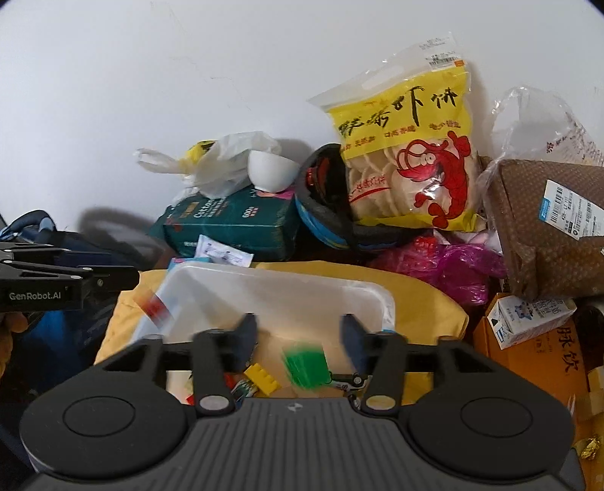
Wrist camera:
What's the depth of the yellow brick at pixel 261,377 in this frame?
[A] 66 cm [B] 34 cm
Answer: B
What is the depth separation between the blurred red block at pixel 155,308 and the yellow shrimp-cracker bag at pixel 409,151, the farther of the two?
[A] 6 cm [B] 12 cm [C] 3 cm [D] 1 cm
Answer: A
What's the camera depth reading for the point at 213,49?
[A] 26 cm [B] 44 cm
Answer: B
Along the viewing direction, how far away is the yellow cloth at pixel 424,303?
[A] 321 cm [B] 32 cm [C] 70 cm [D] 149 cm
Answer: B
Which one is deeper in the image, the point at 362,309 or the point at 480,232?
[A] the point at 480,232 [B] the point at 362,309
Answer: A
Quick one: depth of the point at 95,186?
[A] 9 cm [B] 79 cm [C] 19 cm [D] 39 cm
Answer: B
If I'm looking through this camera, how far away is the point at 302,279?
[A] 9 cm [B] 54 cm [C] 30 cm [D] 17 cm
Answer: C
